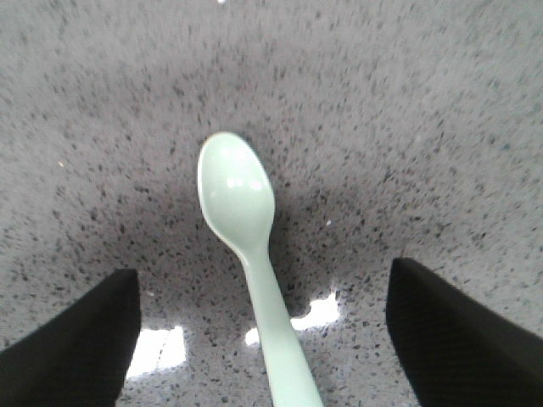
The distance from the surface at column 508, row 190 to the small mint-green plastic spoon at column 238, row 191 is 5.6 inches.
A straight line from the surface at column 446, row 114 to the surface at column 80, row 92 would be 7.4 inches long.
The estimated depth of the small mint-green plastic spoon at column 238, row 191 from the camera is 7.8 inches.
As far as I can tell, the surface at column 493, row 348 is 3.0 inches from the camera.
From the lens, the surface at column 228, row 370 is about 7.9 inches away.
Comparing the surface at column 80, row 92 and the surface at column 101, row 393, the smaller distance from the camera belongs to the surface at column 101, row 393.
The surface at column 130, row 299 and the surface at column 446, row 114 differ in depth, and the closer of them is the surface at column 130, row 299.
The segment joining the surface at column 130, row 299 and the surface at column 101, row 393 has a length of 0.8 inches.
